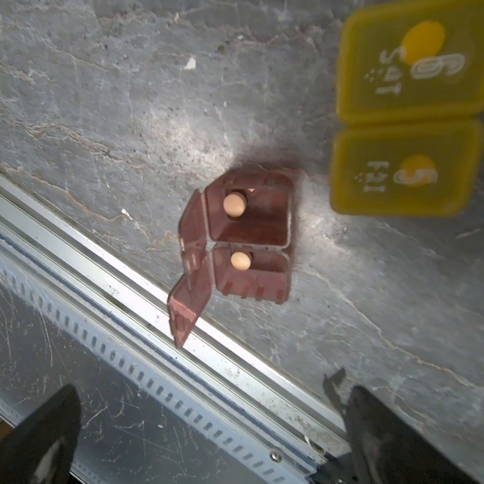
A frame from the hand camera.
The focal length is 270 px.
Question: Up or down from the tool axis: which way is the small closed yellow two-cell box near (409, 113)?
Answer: In the gripper's frame, pointing straight at the small closed yellow two-cell box near (409, 113) requires the gripper to move up.

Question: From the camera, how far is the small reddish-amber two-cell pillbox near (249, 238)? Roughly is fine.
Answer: The camera is 0.12 m from the small reddish-amber two-cell pillbox near (249, 238).

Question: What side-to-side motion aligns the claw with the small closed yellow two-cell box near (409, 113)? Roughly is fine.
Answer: Just about 0.06 m to the right.

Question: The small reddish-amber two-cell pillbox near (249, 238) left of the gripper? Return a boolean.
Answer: False

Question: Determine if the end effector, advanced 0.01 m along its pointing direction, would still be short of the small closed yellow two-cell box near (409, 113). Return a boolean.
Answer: True

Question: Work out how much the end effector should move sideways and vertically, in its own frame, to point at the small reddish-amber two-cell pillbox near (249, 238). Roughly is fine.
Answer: To line the gripper up with the small reddish-amber two-cell pillbox near (249, 238) in its own frame, it should move 0.01 m to the right and 0.03 m up.

